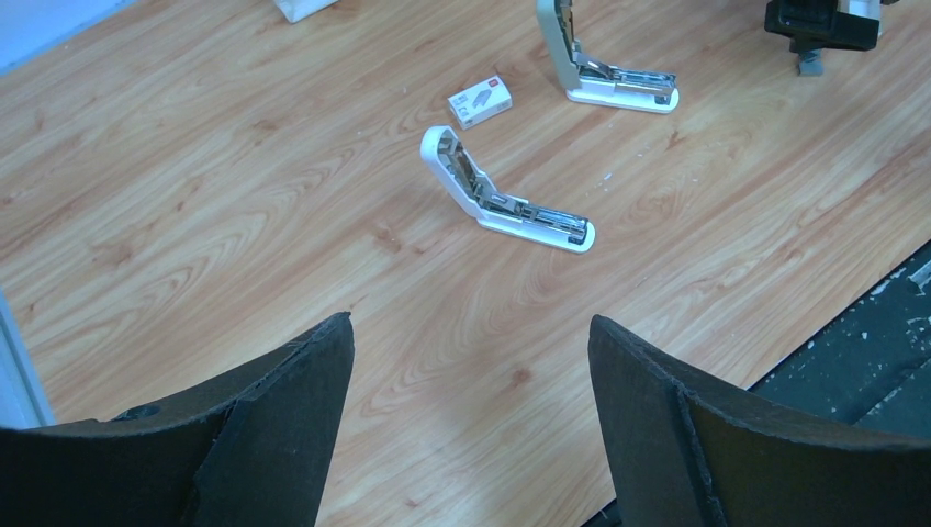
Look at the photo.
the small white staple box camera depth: 0.45 m
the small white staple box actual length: 0.05 m
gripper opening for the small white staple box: 0.03 m
